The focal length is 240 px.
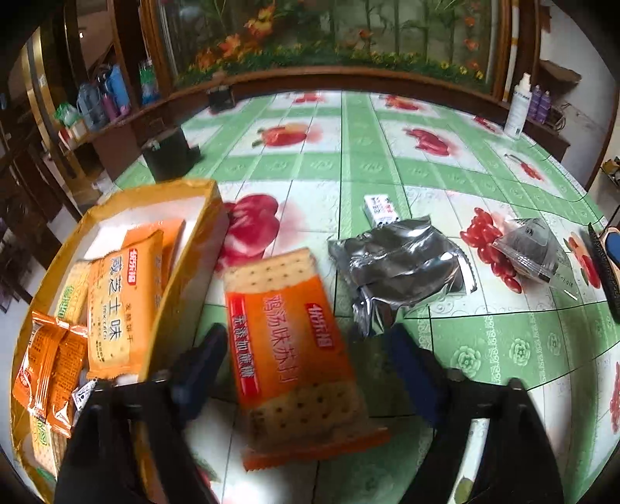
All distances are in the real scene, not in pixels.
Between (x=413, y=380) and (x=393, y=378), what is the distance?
0.135 feet

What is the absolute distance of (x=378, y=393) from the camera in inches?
4.28

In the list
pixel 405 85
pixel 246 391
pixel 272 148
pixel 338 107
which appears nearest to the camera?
pixel 246 391

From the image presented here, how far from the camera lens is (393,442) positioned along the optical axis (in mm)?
90

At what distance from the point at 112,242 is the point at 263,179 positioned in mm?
170

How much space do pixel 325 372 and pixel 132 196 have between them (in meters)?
0.21

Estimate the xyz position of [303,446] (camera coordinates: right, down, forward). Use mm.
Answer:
(-2, 84, 83)

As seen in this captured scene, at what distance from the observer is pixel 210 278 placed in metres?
0.16

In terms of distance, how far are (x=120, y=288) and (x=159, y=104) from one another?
1.35 m

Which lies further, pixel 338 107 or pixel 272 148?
pixel 338 107

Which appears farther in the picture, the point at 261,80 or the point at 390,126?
the point at 261,80

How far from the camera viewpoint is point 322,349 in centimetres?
10.7

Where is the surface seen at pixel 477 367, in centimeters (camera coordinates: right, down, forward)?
(10.4, 6.5, 10.7)

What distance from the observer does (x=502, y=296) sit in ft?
0.43

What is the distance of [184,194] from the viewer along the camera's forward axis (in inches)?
6.50

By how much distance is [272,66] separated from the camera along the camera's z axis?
34.05 inches

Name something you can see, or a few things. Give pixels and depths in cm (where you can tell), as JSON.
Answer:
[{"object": "black pot", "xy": [168, 154], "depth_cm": 22.3}, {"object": "flat orange soda-cracker packet", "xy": [298, 341], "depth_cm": 11.0}, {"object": "white spray bottle", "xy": [517, 108]}, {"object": "shallow orange cardboard tray", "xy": [211, 197], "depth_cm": 14.9}, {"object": "crumpled silver foil pouch", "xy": [399, 267], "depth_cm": 12.8}, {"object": "small white card packet", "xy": [380, 209], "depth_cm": 17.0}]

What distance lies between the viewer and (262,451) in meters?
0.08
